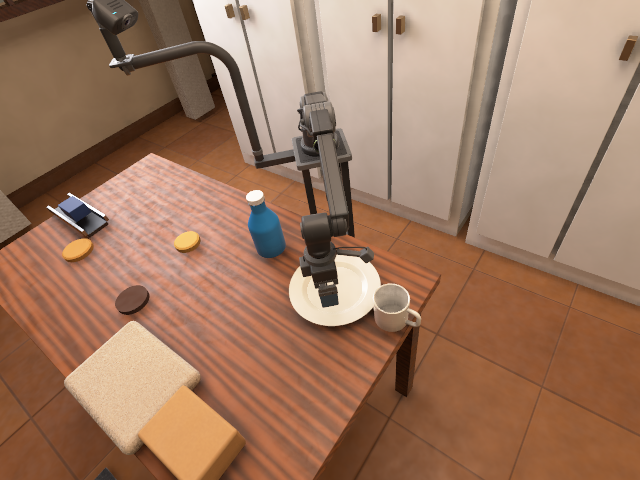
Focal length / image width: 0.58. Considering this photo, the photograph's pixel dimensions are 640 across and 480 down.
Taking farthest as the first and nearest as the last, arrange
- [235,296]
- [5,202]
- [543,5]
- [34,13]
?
[34,13]
[5,202]
[543,5]
[235,296]

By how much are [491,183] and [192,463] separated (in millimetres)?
1600

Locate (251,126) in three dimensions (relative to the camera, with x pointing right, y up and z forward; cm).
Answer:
(-22.7, 37.6, 125.3)

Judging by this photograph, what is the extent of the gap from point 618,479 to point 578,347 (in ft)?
1.634

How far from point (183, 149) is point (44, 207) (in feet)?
3.702

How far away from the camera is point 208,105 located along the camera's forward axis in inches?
138.76

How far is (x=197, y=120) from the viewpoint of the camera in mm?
3562

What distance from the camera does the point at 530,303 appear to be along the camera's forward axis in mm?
1812

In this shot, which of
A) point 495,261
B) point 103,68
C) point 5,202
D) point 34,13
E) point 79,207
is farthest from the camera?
point 103,68

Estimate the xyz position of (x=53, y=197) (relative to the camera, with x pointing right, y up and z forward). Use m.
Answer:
(-2.093, 0.334, 2.973)

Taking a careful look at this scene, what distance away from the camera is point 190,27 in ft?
12.036

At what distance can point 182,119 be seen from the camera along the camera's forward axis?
11.865 ft

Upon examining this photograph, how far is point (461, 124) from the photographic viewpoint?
1661 millimetres

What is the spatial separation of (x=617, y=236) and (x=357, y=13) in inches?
56.10

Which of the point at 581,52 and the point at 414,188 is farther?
the point at 414,188

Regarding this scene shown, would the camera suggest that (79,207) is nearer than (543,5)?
No

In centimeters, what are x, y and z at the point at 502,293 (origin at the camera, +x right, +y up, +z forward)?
(90.1, -26.4, 186.9)

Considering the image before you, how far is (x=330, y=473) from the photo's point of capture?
1.431 meters

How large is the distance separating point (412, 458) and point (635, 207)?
50.08 inches

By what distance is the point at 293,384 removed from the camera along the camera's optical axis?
90.3cm

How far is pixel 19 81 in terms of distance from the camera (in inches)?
108.98

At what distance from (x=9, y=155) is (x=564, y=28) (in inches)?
140.10
